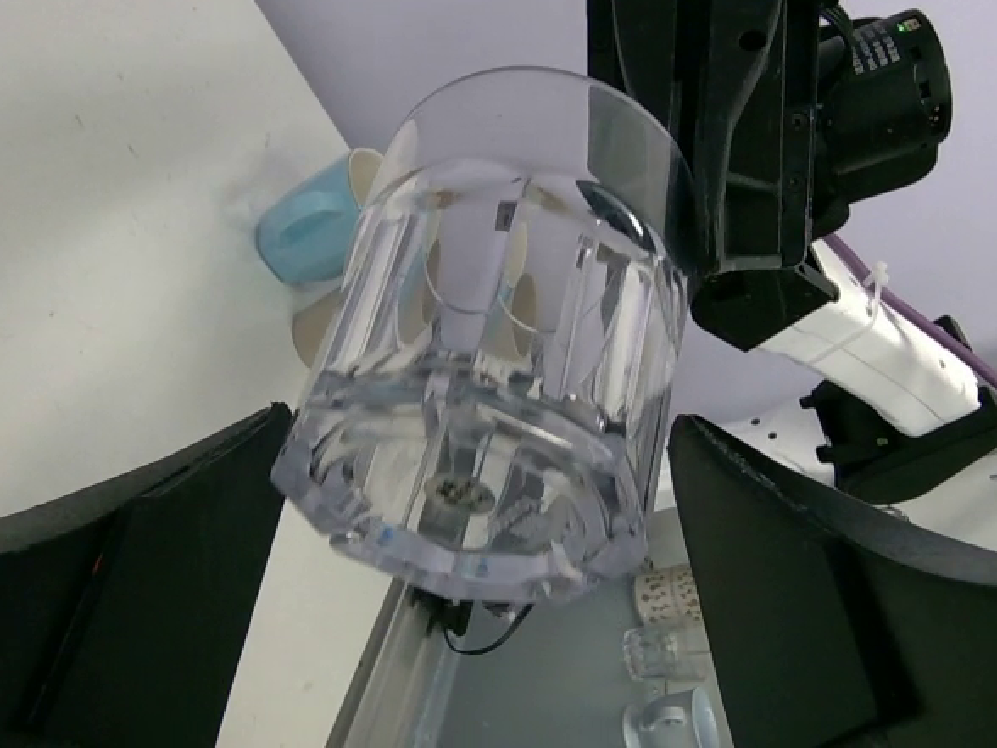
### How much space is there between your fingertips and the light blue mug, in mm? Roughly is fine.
391 millimeters

